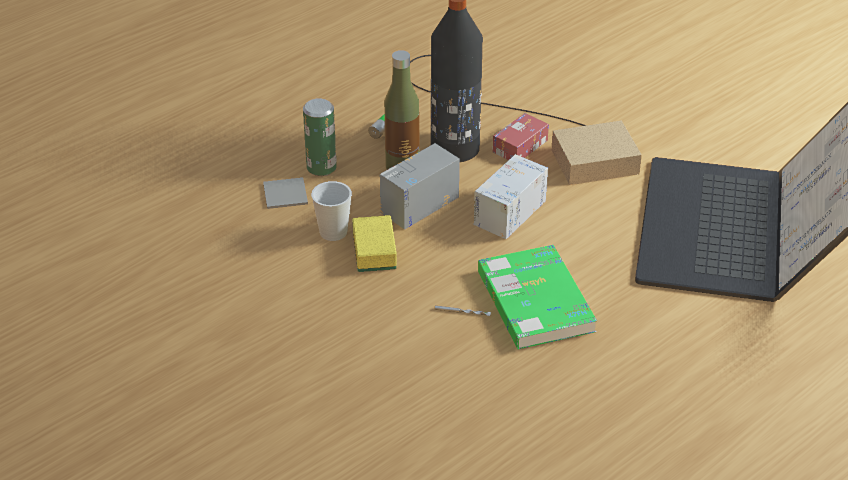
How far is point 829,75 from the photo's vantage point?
286.5cm

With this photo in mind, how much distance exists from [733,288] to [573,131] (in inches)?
17.42

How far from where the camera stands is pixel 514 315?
7.610 ft

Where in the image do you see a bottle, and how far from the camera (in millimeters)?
(456, 82), 2546 millimeters

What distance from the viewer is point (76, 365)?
227.2cm

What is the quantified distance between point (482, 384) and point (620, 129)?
2.103ft

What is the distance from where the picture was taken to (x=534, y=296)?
7.719ft

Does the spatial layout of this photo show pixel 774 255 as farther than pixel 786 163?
No

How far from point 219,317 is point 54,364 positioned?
261mm

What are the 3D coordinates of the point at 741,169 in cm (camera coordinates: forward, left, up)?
(262.1, -55.5, 12.3)

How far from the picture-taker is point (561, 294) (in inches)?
92.76

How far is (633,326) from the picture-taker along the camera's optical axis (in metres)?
2.336

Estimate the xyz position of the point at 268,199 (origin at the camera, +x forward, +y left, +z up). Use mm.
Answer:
(2569, 266, 69)

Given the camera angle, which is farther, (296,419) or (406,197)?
(406,197)

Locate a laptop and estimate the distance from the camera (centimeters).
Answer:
(746,220), 251.3 centimeters

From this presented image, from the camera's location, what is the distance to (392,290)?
2.400 metres

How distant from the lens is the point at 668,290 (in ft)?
7.873

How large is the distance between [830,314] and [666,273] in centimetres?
26.3

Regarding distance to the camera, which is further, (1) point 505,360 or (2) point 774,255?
(2) point 774,255
